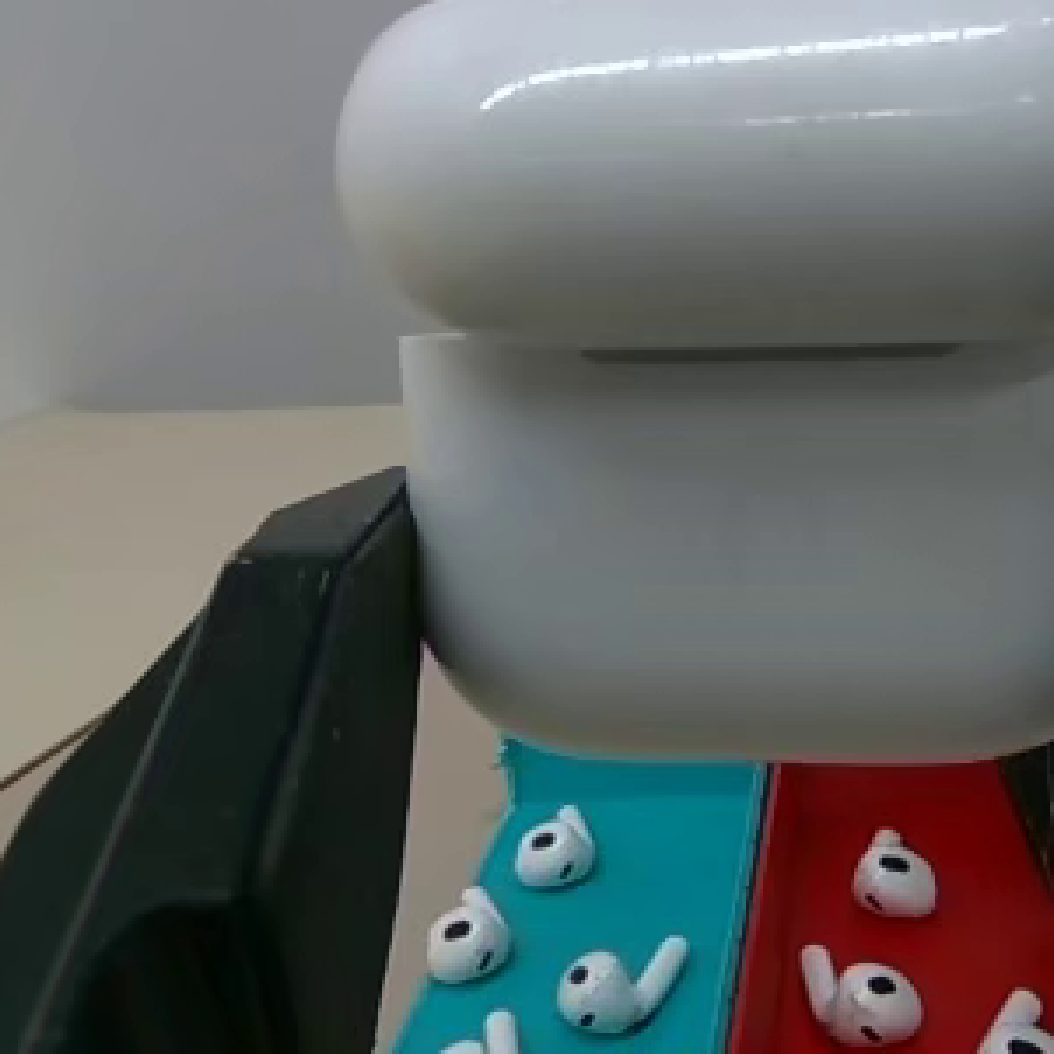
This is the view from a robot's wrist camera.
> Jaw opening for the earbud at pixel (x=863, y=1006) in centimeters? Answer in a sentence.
Measured across, the earbud at pixel (x=863, y=1006) comes to 1.5 cm.
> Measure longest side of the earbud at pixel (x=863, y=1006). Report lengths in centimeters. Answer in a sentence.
The span of the earbud at pixel (x=863, y=1006) along its longest direction is 2.3 cm.
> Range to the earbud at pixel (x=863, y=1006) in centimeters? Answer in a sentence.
The camera is separated from the earbud at pixel (x=863, y=1006) by 26.0 cm.
